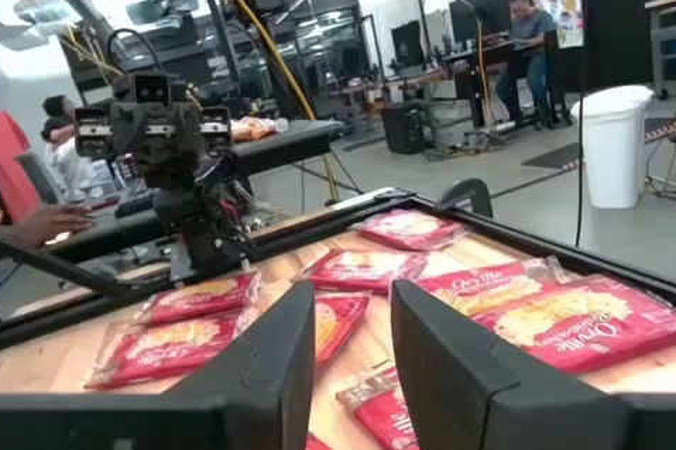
the red popcorn packet @ [592, 323] vertical displacement from TCP boresight, wrist camera:
15.9 centimetres down.
the red popcorn packet @ [592, 323] depth along approach from the gripper tips:
22.9 centimetres.
the red popcorn packet @ [592, 323] left/right of gripper:
Right.
